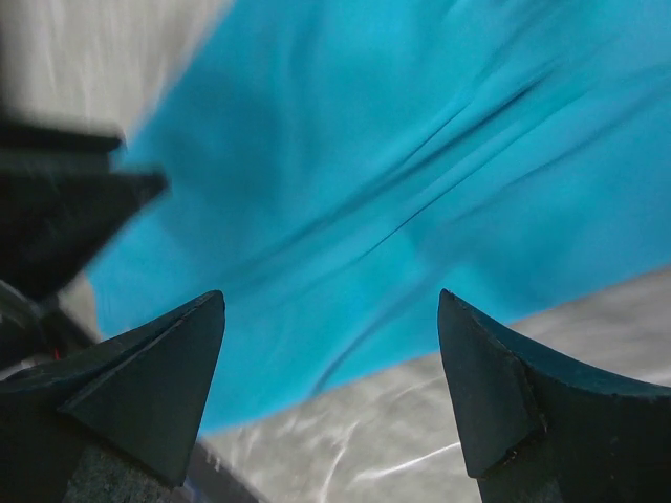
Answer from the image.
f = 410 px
pixel <409, 389> range from camera = 24 cm
pixel <236, 485> range from camera = 36 cm
pixel <291, 310> range from camera = 26 cm
pixel <484, 358> range from camera = 10 cm
pixel <603, 242> range from camera = 17 cm
